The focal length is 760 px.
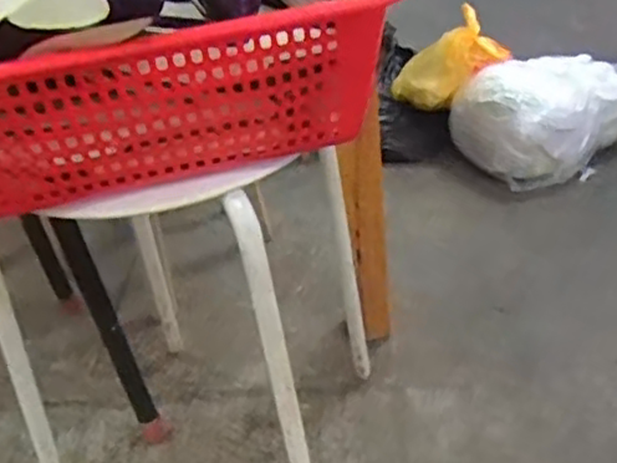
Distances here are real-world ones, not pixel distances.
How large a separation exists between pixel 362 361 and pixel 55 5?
1.981 feet

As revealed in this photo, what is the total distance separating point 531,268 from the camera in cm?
111.9

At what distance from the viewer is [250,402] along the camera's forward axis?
928mm

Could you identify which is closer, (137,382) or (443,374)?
(137,382)

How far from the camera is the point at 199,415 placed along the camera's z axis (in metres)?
0.92

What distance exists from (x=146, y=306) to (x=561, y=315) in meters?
0.58

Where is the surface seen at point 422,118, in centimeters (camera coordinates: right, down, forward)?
(21.4, -21.2, 141.7)

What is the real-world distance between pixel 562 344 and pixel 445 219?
0.984ft

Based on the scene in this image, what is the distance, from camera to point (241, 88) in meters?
0.50

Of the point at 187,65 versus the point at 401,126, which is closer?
the point at 187,65

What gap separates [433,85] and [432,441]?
734mm

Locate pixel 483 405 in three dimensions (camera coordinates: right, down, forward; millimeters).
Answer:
(206, 205, 888)

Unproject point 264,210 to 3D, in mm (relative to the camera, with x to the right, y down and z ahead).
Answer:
(-68, -32, 1174)

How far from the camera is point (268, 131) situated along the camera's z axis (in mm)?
531

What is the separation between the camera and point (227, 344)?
1091mm

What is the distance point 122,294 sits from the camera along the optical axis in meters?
1.07

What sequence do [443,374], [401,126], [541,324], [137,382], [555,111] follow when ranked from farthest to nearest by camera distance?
[401,126], [555,111], [541,324], [443,374], [137,382]

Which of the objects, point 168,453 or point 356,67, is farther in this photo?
point 168,453

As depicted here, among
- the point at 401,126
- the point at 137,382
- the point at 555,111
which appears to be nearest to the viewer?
the point at 137,382

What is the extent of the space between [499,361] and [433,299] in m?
0.16

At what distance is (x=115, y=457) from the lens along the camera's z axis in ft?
2.87

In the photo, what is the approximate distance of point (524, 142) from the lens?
1.27 meters

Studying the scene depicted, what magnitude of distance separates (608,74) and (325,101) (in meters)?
1.01
